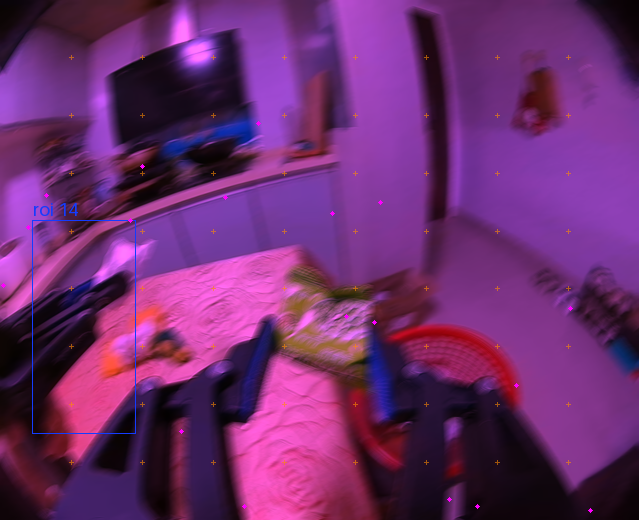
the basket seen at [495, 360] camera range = 24 cm.
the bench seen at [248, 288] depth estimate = 44 cm.
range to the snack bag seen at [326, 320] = 11 cm.
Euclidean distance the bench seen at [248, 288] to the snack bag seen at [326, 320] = 36 cm.
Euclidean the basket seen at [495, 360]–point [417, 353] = 12 cm.
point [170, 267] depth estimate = 104 cm.
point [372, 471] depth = 18 cm.
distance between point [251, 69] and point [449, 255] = 185 cm.
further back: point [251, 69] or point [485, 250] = Point [485, 250].
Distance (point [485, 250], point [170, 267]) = 210 cm.
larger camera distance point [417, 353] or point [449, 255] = Point [449, 255].
